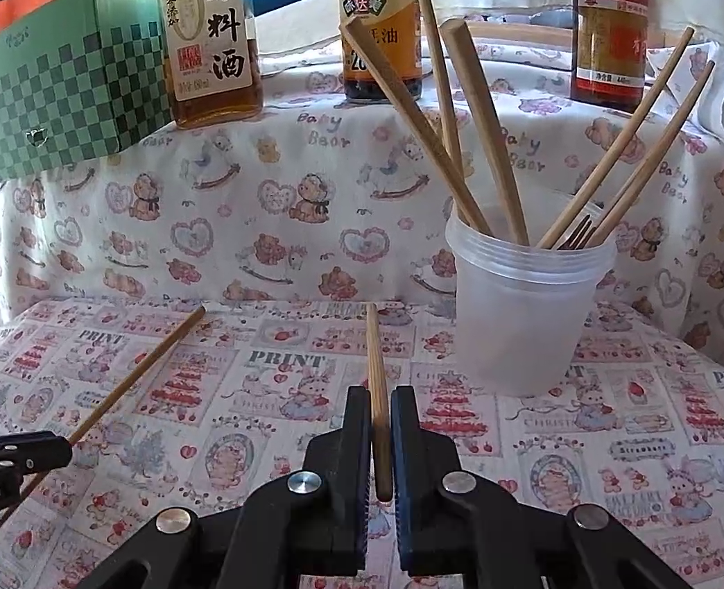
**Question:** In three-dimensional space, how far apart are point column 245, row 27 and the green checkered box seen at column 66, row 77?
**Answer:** Roughly 13.9 cm in a straight line.

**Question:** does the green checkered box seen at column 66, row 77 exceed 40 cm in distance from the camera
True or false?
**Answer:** False.

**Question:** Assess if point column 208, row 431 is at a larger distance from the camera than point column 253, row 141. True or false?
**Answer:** False.

